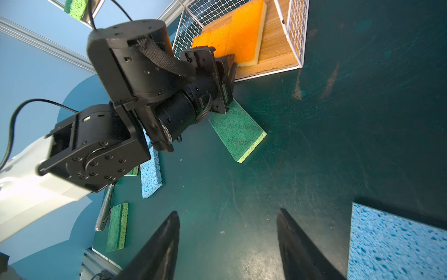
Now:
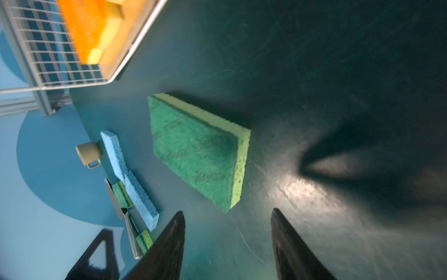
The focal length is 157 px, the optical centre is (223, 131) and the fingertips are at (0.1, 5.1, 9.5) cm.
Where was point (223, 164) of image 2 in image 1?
[250, 138]
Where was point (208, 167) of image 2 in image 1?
[241, 137]
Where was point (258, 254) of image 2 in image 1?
[239, 206]
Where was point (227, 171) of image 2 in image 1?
[249, 142]
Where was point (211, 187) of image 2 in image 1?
[235, 146]
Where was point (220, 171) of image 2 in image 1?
[246, 140]
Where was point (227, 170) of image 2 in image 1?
[250, 141]
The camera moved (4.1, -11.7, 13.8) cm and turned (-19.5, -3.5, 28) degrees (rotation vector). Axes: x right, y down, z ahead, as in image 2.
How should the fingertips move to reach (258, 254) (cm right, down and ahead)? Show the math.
Same point in image 1: (239, 206)
Lens distortion: small
Without the rotation = (239, 206) rotated by (19.5, 3.5, -28) degrees = (266, 133)
Parallax in y = 133 - 254 = -121 px
Pixels from centre = 133 - 131 = 2 px
Depth = (focal length * move down - pixels from centre * move ahead) / parallax = (157 * (-11.7) - 2 * 13.8) / (-121) = (-1836.9 - 27.6) / (-121) = -1864.5 / (-121) = 15.4 cm
Right of the camera: about 3.4 cm
Down from the camera: about 11.2 cm
From the fingertips = (right, down, depth) - fingertips = (3.4, 11.2, 15.4) - (0.1, 5.1, 9.5) = (3.3, 6.1, 5.9) cm
Between the fingers? no
